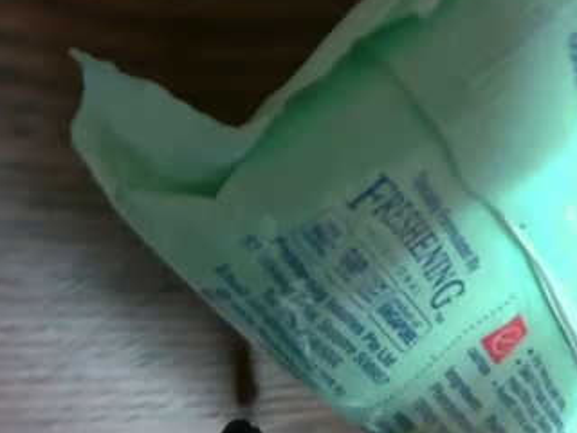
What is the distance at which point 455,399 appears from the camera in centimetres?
7.2

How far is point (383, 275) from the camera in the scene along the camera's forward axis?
0.222 ft

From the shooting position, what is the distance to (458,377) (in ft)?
0.234

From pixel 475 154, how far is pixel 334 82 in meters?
0.018

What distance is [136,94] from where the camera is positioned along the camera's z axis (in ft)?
0.226

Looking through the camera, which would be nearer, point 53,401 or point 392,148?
point 392,148

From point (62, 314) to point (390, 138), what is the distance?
5.3cm

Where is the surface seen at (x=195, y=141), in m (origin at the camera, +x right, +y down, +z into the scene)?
(-0.010, -0.008, 0.068)

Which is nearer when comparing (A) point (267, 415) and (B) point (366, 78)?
(B) point (366, 78)

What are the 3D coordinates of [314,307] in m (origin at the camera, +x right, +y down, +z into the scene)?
(0.003, 0.011, 0.069)

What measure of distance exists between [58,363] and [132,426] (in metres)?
0.018

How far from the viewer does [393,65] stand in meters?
0.065

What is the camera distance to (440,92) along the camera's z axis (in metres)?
0.064

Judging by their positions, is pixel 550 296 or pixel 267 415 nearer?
pixel 550 296

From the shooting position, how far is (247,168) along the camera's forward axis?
67mm

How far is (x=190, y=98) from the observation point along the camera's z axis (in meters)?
0.071

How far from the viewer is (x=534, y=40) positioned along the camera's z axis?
0.062 metres

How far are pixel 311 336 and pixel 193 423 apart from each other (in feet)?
0.130

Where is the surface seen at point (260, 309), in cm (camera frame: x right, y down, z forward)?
(-0.3, 1.1, 7.0)
